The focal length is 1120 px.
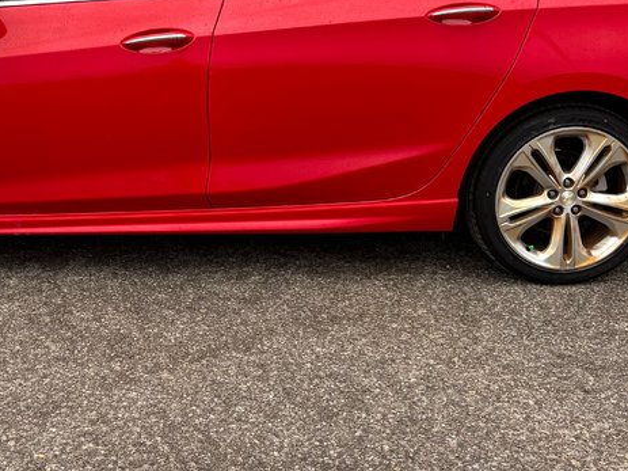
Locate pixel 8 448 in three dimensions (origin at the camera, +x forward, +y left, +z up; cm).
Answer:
(311, 85, -60)

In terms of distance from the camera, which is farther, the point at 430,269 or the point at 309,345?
the point at 430,269

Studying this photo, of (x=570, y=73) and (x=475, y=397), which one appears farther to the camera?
(x=570, y=73)

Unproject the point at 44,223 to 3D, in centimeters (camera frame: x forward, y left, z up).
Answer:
(421, 103, 4)

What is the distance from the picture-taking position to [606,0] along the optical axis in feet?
13.9

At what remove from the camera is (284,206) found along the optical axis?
4.31 m

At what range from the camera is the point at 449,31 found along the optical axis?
418cm

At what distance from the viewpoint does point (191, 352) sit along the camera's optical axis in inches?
149

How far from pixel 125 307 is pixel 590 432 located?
1676 mm

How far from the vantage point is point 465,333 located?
405 cm

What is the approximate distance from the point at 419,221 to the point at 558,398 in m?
1.03

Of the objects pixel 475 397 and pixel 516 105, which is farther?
pixel 516 105

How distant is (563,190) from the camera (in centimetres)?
440

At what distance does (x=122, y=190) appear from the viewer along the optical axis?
4.19m

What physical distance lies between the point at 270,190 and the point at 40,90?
0.94 m

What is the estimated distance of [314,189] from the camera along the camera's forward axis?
4293 millimetres

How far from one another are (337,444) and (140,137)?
1459mm

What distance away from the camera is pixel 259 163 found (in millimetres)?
4228

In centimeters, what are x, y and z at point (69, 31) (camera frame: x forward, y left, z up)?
(401, 89, 74)

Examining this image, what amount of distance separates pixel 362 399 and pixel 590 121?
151 centimetres

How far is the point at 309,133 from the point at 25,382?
4.64 feet
